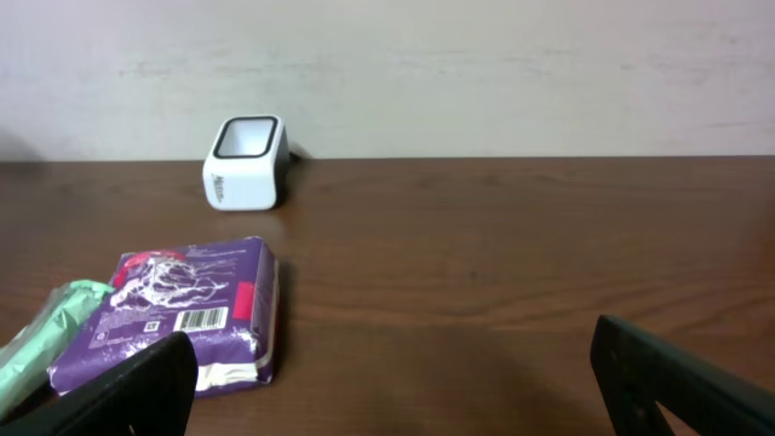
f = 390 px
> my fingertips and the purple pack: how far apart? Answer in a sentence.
I estimate 23.0 cm.
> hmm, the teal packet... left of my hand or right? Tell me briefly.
Left, as far as I can tell.
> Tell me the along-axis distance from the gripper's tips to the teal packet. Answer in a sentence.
The teal packet is 13.9 cm ahead.
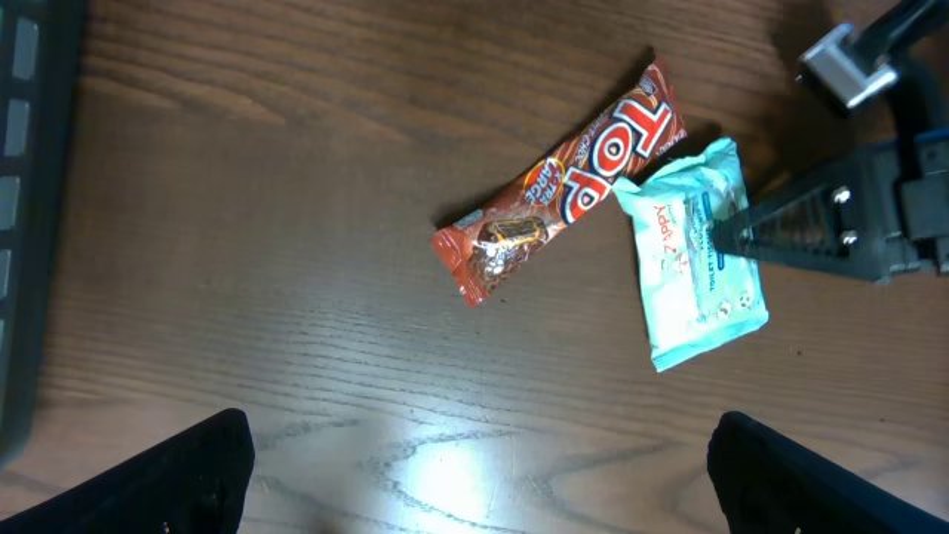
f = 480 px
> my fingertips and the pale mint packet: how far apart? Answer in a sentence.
I estimate 23.8 cm.
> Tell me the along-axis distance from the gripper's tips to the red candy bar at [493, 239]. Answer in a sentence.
The red candy bar is 19.0 cm ahead.
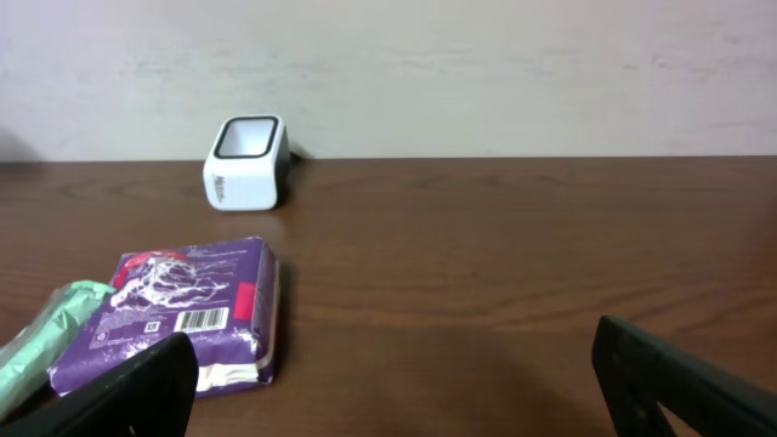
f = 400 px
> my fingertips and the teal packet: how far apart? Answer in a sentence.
I estimate 31.0 cm.
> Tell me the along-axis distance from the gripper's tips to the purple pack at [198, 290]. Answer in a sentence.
The purple pack is 16.1 cm ahead.
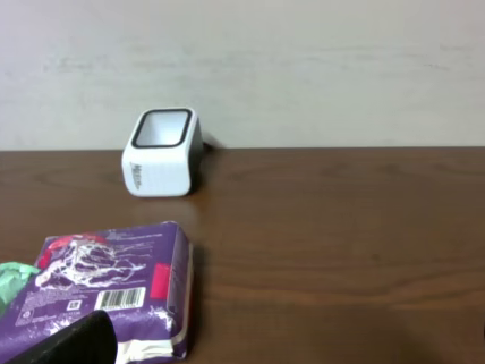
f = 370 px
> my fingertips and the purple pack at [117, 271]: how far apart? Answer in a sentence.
I estimate 22.9 cm.
